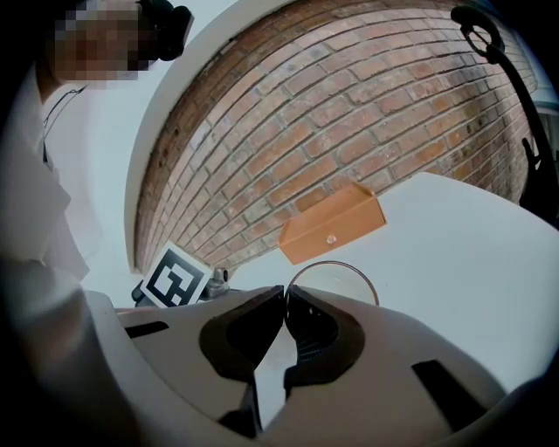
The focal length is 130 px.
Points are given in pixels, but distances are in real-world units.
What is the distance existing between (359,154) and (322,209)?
18.6cm

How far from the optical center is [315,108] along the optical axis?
0.929ft

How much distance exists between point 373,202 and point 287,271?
0.857 ft

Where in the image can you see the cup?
(333,264)

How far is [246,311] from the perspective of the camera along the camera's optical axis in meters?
0.065

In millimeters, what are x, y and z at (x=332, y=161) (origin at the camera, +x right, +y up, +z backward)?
(136, 172, -336)

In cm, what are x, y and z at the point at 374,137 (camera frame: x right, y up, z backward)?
(24.6, 23.1, -27.9)

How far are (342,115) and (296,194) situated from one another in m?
0.261

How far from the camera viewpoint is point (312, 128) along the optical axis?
1.016 ft

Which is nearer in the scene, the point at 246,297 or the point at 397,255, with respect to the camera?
the point at 246,297

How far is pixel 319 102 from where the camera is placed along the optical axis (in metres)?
0.274

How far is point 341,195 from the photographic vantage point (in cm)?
33.6

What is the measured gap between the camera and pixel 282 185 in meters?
0.399

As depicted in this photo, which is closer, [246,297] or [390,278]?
[246,297]

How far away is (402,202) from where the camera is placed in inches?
9.90

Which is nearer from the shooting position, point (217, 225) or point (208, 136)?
point (208, 136)

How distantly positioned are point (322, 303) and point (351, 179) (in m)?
0.364

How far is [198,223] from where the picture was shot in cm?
55.5
